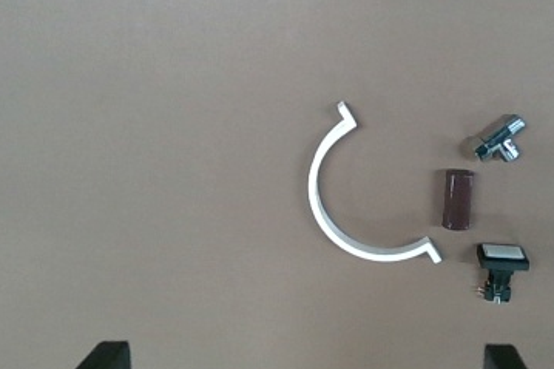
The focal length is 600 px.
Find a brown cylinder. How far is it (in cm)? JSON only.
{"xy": [457, 195], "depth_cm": 62.2}
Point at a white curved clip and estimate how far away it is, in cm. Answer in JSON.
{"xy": [423, 246], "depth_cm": 63.8}
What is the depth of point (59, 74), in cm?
64.0
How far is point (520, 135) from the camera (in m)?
0.64
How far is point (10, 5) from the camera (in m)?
0.63
